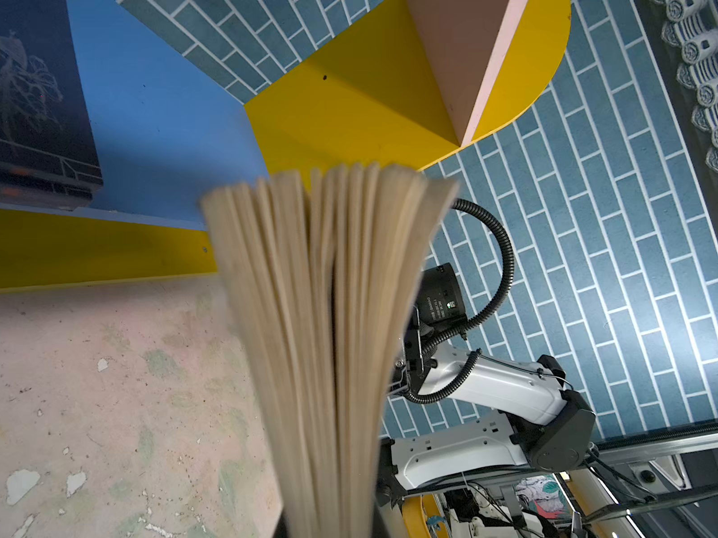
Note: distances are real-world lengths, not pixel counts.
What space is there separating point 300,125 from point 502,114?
259mm

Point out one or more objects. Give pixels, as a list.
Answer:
- pale pages (328, 303)

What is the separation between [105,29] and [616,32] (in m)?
0.852

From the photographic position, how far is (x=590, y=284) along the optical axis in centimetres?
72.3

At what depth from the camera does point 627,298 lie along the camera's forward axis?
712 mm

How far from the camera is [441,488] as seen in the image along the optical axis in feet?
1.758

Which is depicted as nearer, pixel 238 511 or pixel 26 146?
pixel 26 146

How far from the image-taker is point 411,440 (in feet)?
1.652

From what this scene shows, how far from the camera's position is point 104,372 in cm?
26.4

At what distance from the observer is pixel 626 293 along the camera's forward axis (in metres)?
0.711

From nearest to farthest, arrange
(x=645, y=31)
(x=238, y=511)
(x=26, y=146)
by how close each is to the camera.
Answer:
(x=26, y=146) < (x=238, y=511) < (x=645, y=31)

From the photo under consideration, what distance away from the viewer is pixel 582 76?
69.2 centimetres

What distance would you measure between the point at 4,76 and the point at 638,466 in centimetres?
109.1

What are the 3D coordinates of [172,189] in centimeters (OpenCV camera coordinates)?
(-15.9, -6.2, 24.4)

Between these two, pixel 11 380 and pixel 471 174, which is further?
pixel 471 174

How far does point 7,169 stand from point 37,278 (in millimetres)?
181

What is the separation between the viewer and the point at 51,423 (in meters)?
0.212

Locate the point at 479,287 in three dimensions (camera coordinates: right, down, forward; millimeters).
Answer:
(287, 46, 768)
